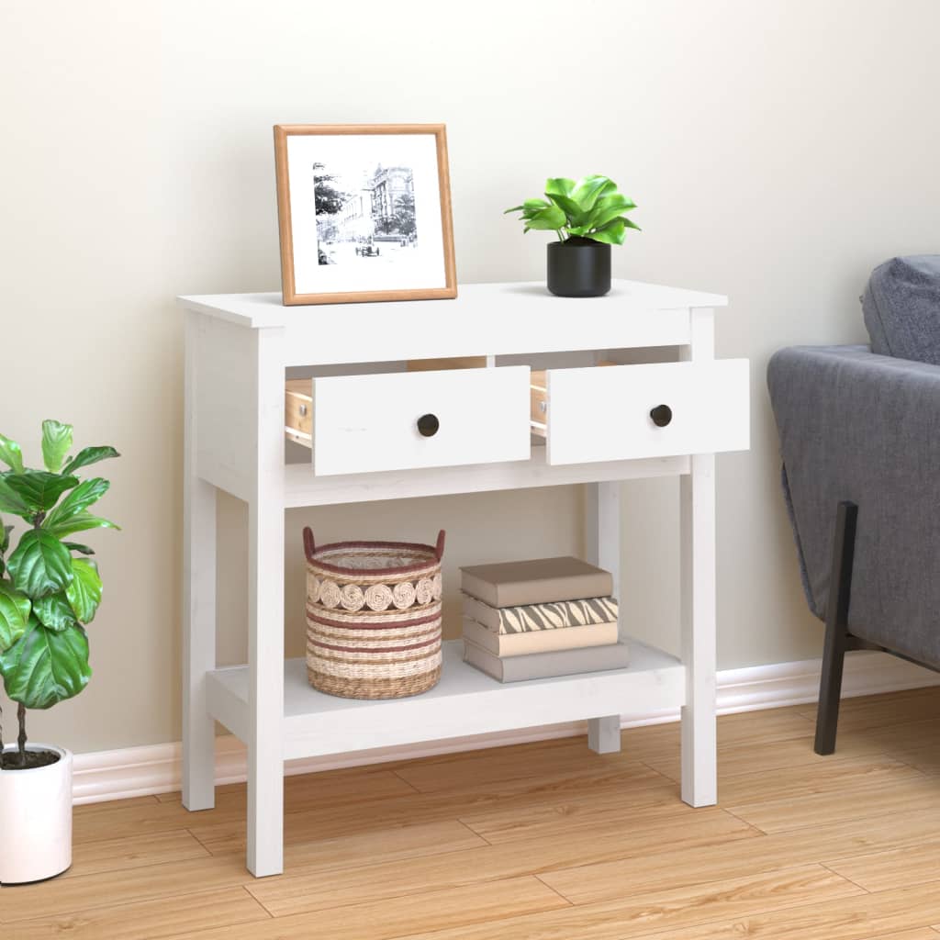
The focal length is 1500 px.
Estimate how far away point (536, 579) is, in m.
2.23
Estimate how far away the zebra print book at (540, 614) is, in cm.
219.3
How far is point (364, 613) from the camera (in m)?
2.06
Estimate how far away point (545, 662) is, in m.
2.19
